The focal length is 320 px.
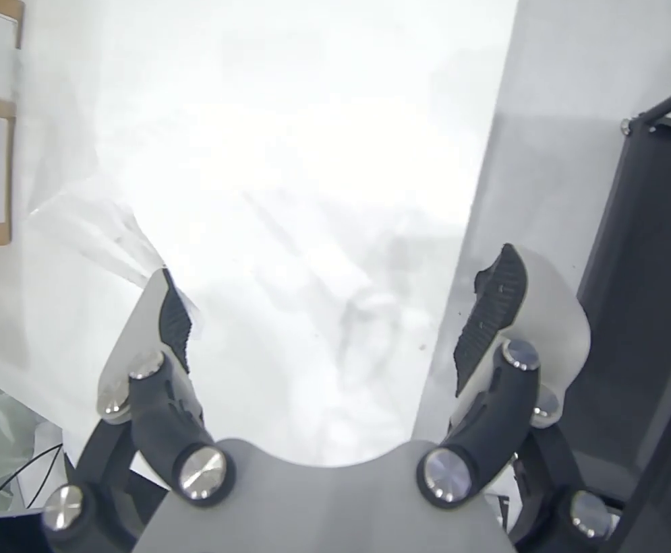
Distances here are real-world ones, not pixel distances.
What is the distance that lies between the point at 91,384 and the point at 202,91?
0.957 feet

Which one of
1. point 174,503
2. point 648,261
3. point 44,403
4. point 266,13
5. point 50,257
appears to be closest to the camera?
point 174,503

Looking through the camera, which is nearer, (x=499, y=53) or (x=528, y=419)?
(x=528, y=419)

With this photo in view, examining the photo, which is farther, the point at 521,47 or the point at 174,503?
the point at 521,47

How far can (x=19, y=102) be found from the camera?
0.272 metres

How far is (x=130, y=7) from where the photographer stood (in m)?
0.218

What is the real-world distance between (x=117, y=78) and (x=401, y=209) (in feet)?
0.806

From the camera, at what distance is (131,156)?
243 millimetres

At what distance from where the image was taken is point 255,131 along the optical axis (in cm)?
20.7

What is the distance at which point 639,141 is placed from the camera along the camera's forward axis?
58.2cm

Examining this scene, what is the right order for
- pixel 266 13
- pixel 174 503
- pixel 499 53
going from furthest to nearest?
pixel 266 13, pixel 499 53, pixel 174 503

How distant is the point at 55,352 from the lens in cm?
32.1

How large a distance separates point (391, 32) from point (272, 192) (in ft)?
0.394

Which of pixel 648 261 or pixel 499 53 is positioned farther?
pixel 648 261

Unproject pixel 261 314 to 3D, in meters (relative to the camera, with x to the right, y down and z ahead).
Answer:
(-0.054, 0.027, 0.232)

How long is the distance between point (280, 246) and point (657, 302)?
0.798 meters

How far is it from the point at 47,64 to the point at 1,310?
272mm

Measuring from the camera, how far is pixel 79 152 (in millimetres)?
259

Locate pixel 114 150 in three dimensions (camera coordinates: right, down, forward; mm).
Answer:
(-180, -101, 247)

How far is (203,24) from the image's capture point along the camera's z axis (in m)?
0.204

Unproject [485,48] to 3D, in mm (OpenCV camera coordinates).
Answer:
(80, -122, 156)

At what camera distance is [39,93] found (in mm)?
263

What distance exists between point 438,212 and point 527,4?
844 millimetres
